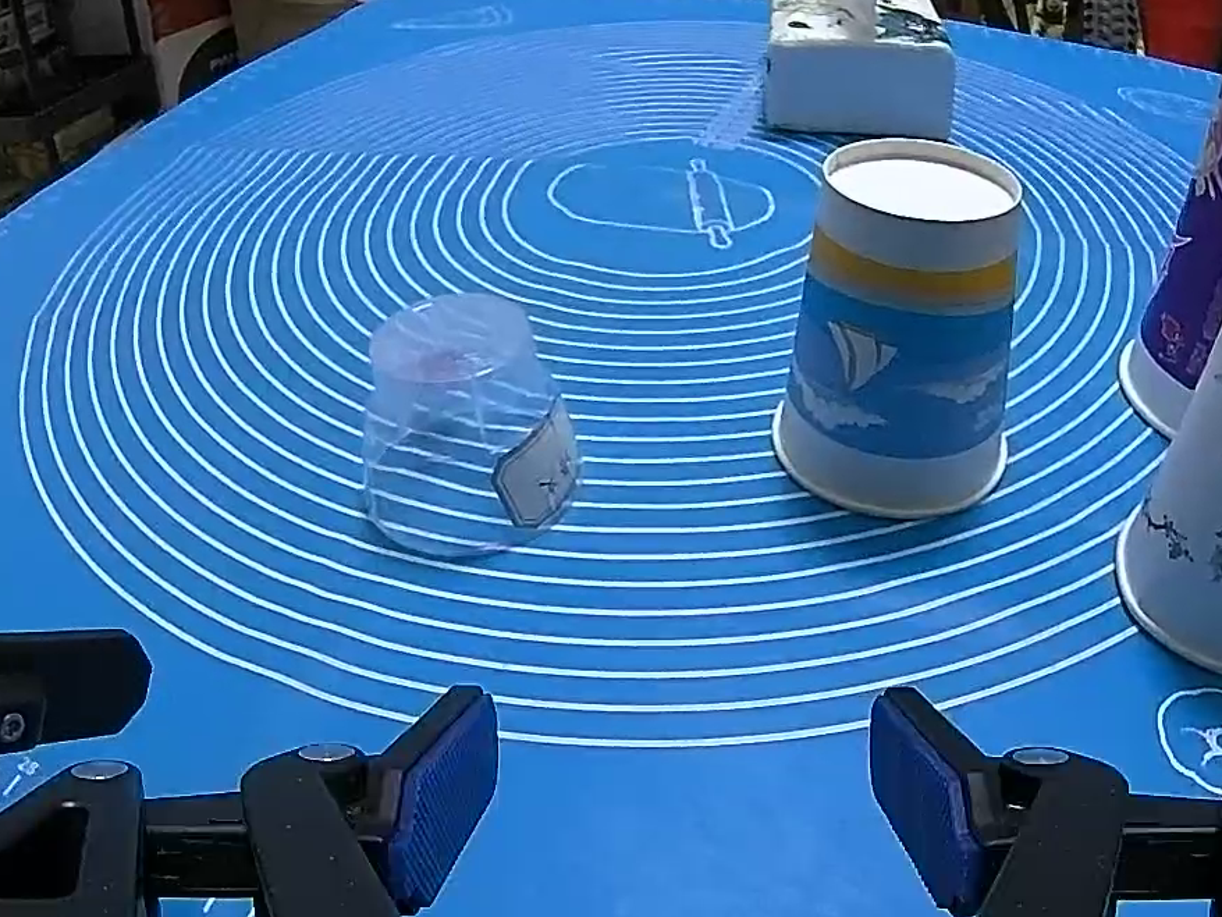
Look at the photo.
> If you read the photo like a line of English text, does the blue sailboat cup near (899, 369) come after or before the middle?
After
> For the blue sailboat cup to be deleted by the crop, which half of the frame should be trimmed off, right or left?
Right
